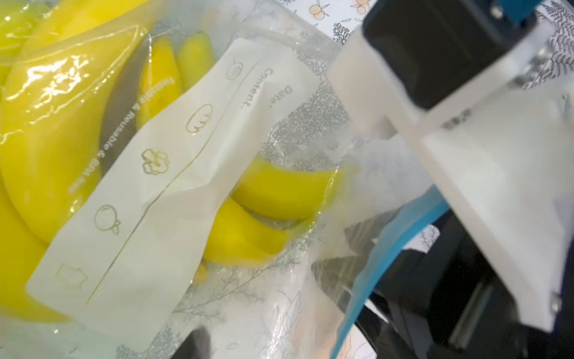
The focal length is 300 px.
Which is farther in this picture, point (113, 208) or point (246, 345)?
point (246, 345)

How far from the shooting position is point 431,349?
0.095 metres

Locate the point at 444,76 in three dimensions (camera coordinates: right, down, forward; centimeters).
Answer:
(3.8, -2.3, 7.3)

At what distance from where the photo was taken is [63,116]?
0.428 ft

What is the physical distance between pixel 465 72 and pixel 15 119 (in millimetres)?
165

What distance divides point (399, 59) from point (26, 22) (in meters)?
0.166

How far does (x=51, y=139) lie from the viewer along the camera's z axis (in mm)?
128

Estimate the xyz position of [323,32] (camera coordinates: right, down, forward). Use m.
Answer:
(0.032, -0.121, 0.263)

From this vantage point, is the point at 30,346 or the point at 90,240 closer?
the point at 90,240

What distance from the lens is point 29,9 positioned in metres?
0.142

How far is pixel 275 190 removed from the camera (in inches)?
7.45

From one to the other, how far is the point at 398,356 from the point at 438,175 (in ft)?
0.151

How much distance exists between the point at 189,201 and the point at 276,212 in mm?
77

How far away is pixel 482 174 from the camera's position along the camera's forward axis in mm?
80

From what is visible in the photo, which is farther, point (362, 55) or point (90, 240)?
point (90, 240)

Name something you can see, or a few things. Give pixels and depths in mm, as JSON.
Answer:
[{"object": "zip-top bag", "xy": [55, 84], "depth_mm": 131}]

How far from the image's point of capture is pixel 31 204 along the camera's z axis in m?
0.127

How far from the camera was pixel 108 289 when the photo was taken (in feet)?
0.397
